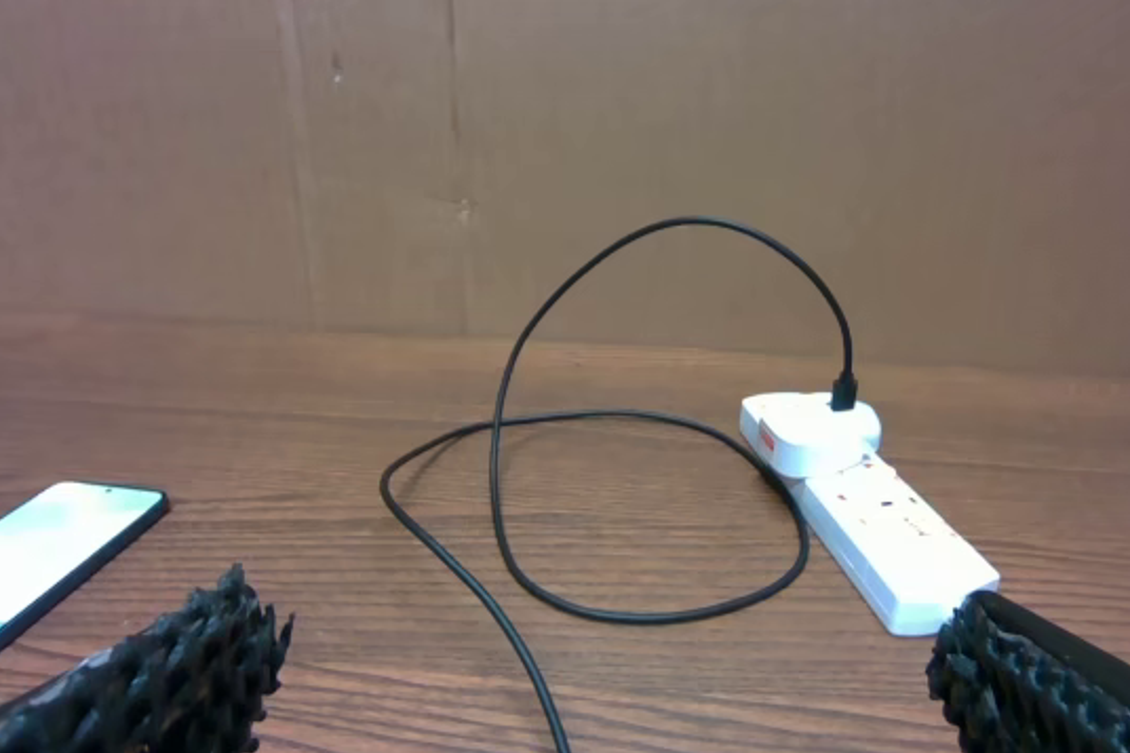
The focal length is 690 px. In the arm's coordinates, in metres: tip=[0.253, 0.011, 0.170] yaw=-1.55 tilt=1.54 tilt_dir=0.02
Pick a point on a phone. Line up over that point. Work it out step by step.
Phone: pixel (47, 545)
Where the gripper would land: below the image
Offset right in the image ≈ -0.297 m
Offset up in the image ≈ 0.206 m
Image right, in the arm's axes = (cos(yaw), sin(yaw)) = (cos(-1.55), sin(-1.55)) = (0.021, -1.000)
Image up, in the arm's axes = (-sin(yaw), cos(yaw)) = (1.000, 0.021)
Move = offset right * image right + offset up * image up = -0.297 * (0.021, -1.000) + 0.206 * (1.000, 0.021) = (0.200, 0.301) m
Goal = tip + move = (0.253, 0.011) + (0.200, 0.301) = (0.453, 0.312) m
Distance to move = sqrt(0.200^2 + 0.301^2) = 0.361 m
Lined up before the move (within 0.02 m)? 0.361 >= 0.02, so no
